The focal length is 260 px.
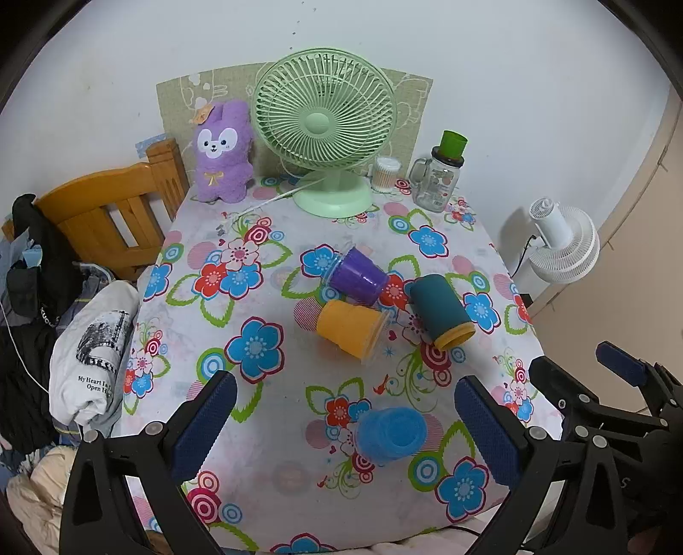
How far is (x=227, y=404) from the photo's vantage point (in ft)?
0.328

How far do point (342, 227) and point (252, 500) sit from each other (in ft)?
1.547

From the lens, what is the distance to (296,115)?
0.976 ft

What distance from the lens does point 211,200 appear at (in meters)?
0.498

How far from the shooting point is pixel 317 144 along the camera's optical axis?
1.106 feet

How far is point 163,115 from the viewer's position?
0.372m

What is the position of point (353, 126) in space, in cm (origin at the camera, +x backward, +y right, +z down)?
(-30.8, 1.3, -23.6)

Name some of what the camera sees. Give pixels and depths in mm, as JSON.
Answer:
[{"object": "desk", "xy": [273, 465], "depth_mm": 261}]

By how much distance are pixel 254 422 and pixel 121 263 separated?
789 mm

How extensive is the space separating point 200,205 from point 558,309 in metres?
1.634

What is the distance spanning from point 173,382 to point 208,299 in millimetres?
142

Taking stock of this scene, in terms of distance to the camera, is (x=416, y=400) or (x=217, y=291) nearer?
(x=416, y=400)

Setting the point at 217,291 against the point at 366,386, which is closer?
the point at 366,386

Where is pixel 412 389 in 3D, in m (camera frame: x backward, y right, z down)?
(-0.334, 0.093, 0.126)

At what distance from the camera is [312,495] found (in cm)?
24.5

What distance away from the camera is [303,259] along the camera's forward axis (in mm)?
439

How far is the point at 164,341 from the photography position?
0.324m

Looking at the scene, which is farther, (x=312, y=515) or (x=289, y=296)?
(x=289, y=296)
